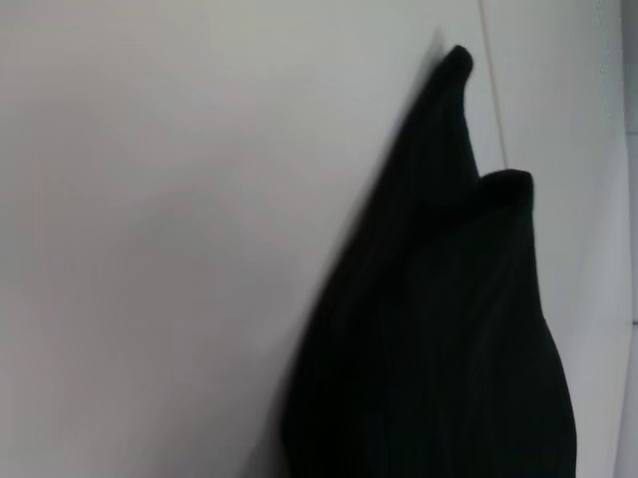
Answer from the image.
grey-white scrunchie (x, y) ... can't see any grey-white scrunchie
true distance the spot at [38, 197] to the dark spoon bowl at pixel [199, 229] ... not in view
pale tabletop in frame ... 1
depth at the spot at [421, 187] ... 23 centimeters
